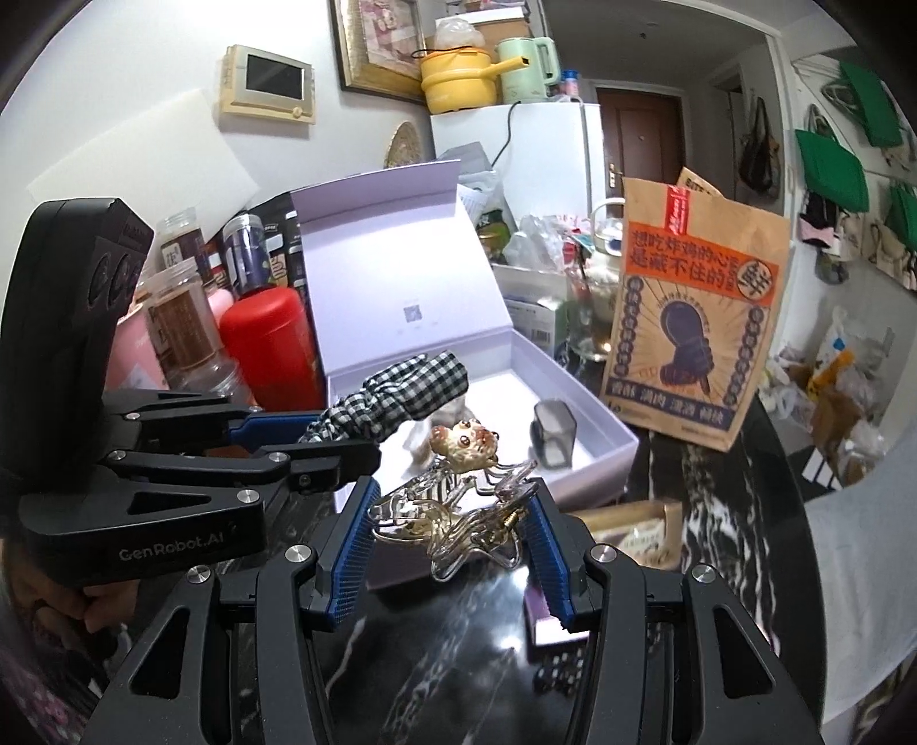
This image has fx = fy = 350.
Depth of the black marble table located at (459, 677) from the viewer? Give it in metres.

0.166 m

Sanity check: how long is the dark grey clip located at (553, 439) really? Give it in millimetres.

62 mm

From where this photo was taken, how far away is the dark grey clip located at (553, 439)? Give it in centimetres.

27.7 cm

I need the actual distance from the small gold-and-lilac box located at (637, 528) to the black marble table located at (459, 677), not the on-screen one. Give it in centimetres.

14.6 cm

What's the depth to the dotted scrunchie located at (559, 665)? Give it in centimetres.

14.9 cm

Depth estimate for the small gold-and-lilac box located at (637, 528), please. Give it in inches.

7.4 in

